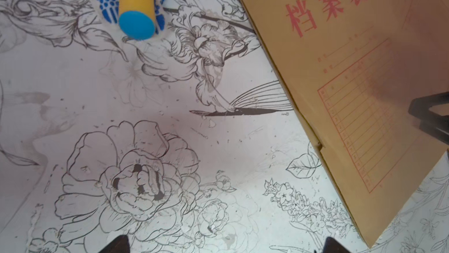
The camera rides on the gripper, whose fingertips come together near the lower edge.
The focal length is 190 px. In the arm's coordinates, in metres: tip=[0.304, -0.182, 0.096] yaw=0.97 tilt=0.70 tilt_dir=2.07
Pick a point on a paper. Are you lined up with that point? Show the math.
Paper: at (372, 39)
Where the gripper would land if lowered straight down: (191, 211)
Error right in the picture ~ 0.251 m
Error up in the picture ~ 0.206 m
Picture right, in the arm's axes = (cos(yaw), sin(yaw)) = (cos(0.97), sin(0.97)) = (0.565, 0.825)
Picture up, in the arm's axes = (-sin(yaw), cos(yaw)) = (-0.825, 0.565)
Move = error right * picture right + error up * picture up = 0.251 * (0.565, 0.825) + 0.206 * (-0.825, 0.565) = (-0.028, 0.323) m
New position = tip + move = (0.304, -0.182) + (-0.028, 0.323) = (0.276, 0.141) m
Length of the move = sqrt((-0.028)**2 + 0.323**2) = 0.324 m
Lined up (within 0.02 m)? 0.324 >= 0.02, so no
